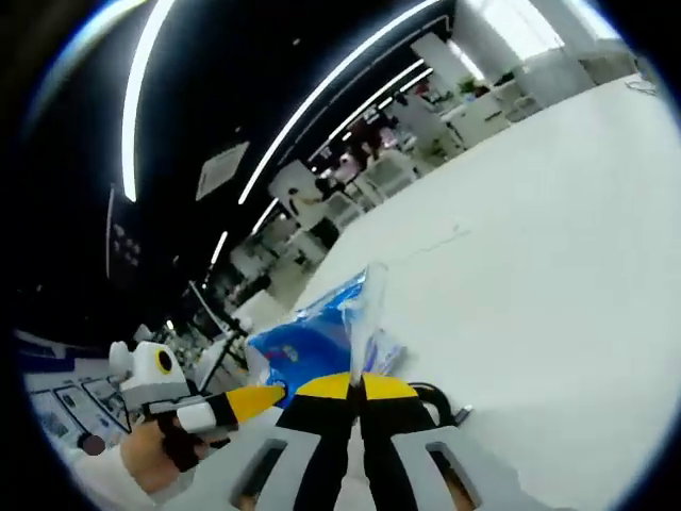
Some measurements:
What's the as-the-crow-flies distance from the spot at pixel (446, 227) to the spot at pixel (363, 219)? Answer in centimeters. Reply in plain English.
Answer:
They're about 69.2 centimeters apart.
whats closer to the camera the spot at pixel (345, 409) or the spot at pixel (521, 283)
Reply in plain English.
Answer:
The spot at pixel (345, 409).
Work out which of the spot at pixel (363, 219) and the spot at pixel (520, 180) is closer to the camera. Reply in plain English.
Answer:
Should be the spot at pixel (520, 180).
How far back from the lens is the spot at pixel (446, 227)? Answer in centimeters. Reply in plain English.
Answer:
48.9 centimeters from the camera.
